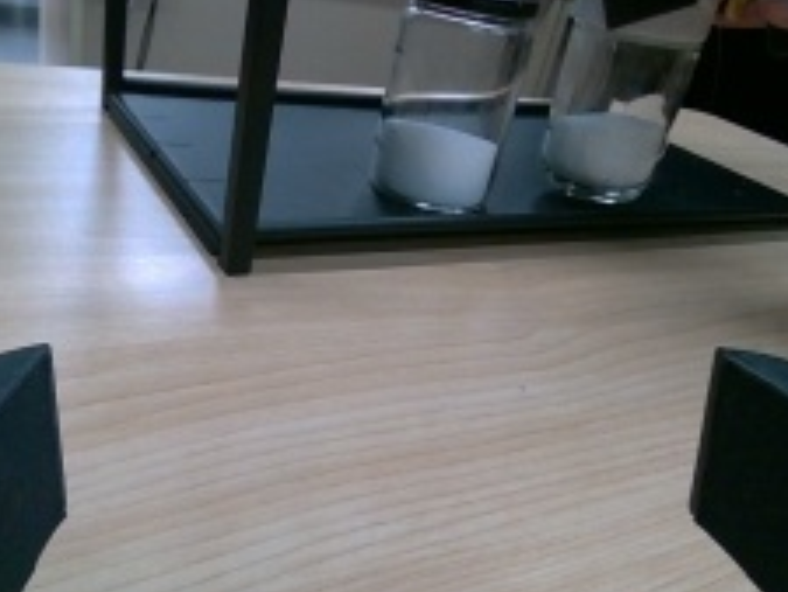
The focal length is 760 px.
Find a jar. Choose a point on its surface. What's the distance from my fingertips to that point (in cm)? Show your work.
Where the fingertips would meet: at (376, 379), depth ≈ 11.2 cm
Jar: at (450, 99), depth ≈ 32.4 cm
Ahead = object depth - fingertip depth = 32.4 - 11.2 = 21.2 cm
Right of the fingertips ≈ 5.2 cm
Down from the fingertips ≈ -10.7 cm
Total distance = sqrt(ahead^2 + right^2 + down^2) = sqrt(21.2^2 + 5.2^2 + (-10.7)^2) = 24.3 cm
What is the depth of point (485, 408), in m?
0.24
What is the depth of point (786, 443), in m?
0.08
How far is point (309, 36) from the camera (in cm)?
166.2
